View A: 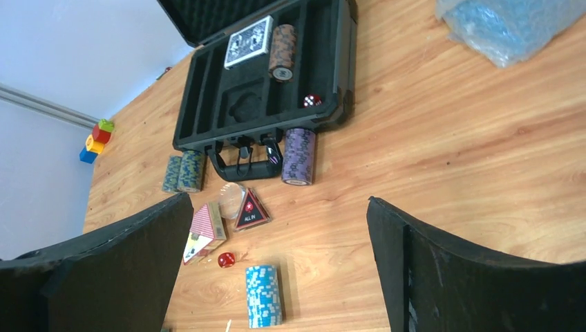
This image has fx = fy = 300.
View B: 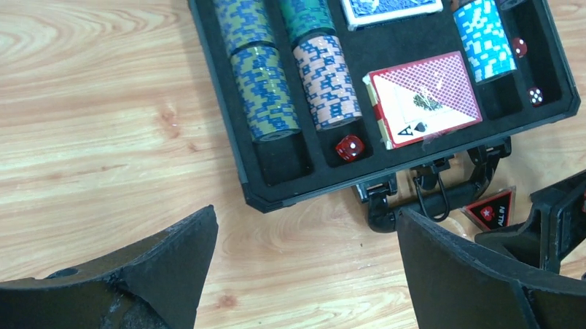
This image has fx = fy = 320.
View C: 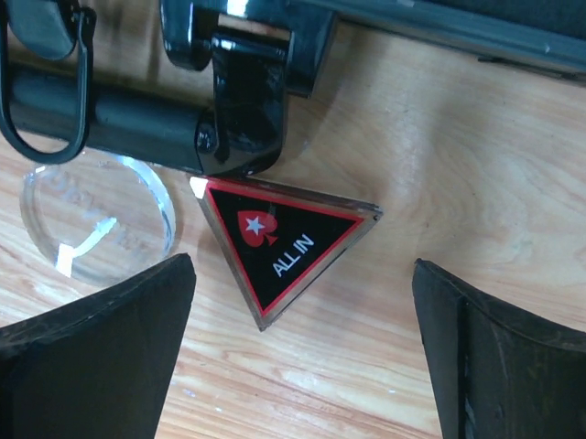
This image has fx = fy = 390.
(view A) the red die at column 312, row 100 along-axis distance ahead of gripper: 8.5in
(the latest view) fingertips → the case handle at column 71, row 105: 3.6in
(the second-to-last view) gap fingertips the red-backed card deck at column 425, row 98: 6.8in
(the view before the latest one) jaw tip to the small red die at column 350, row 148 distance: 4.9in
